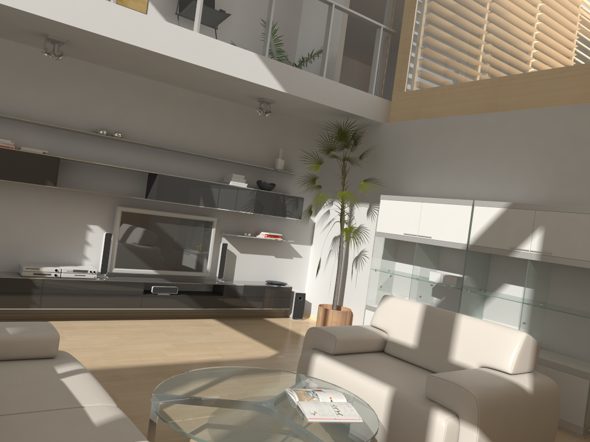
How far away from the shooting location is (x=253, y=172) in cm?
665

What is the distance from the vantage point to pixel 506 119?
5.07 metres

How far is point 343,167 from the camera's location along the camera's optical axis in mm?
6286

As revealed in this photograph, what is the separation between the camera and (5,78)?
4921 millimetres

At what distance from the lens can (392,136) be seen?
627cm

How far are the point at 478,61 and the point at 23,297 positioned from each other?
206 inches

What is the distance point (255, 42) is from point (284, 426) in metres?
6.50

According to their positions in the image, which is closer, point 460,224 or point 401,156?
point 460,224

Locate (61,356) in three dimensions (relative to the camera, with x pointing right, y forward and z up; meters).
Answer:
(-1.31, 2.87, -0.76)

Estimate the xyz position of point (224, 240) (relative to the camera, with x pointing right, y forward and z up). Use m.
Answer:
(-0.90, 6.48, -0.24)

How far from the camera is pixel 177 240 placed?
601 centimetres

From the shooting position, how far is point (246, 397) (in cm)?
276

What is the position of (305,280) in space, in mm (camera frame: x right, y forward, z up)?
(144, 7312, -853)

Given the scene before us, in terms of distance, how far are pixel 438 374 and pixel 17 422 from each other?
217cm

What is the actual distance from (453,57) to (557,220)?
2.49 m

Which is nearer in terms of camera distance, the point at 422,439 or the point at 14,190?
the point at 422,439

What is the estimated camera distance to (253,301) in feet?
21.2

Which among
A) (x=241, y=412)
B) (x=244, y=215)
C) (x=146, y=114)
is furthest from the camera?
(x=244, y=215)

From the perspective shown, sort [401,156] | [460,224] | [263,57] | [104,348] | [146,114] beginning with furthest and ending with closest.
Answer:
[401,156]
[146,114]
[263,57]
[460,224]
[104,348]

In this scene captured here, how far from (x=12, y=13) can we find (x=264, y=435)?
12.6ft

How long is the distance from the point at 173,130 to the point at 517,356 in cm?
439

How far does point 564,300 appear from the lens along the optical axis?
4.44 meters

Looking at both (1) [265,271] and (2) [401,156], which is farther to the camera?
(1) [265,271]
